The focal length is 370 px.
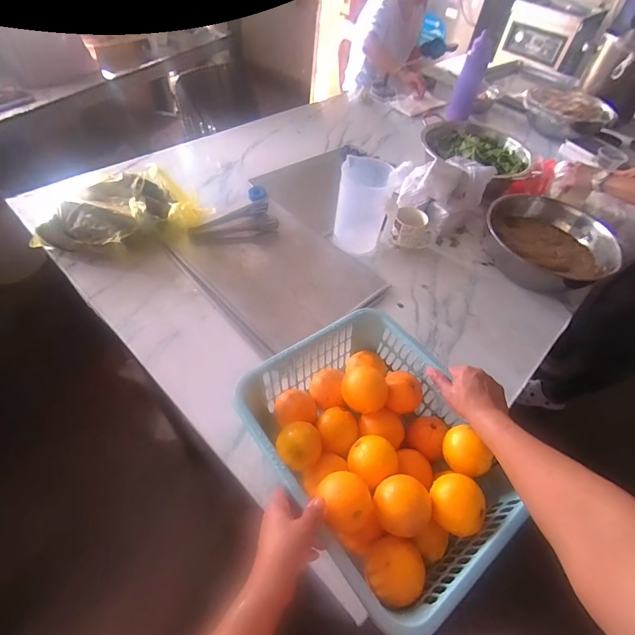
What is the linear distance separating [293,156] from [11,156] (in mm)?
1562

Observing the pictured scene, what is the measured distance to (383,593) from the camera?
44.9 centimetres

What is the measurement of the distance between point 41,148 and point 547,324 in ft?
7.932

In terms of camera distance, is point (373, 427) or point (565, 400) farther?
point (565, 400)

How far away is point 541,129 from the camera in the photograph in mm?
1540

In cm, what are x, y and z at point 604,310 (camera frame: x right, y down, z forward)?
(99.8, -2.4, 129.0)

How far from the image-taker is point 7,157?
182.8 centimetres

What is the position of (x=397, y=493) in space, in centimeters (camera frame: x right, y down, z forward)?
(10.4, 22.8, 48.1)

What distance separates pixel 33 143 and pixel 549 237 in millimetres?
2359

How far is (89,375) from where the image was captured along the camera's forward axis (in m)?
2.053

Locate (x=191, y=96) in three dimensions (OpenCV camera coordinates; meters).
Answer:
(-0.524, -0.919, 1.542)

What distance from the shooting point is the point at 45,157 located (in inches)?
76.98

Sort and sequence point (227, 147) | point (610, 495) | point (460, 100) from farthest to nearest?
point (460, 100)
point (227, 147)
point (610, 495)

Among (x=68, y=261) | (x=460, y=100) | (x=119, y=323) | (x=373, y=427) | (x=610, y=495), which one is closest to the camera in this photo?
(x=610, y=495)

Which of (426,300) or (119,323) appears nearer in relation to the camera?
(119,323)

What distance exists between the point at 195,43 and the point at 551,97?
180.9cm

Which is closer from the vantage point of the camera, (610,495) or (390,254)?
(610,495)

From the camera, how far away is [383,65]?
184.3cm

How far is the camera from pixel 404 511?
0.468 meters

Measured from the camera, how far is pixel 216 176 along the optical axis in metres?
1.180

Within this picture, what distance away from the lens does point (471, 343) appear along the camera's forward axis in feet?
2.647

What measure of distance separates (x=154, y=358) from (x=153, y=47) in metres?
1.843

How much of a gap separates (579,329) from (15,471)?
250.7 centimetres
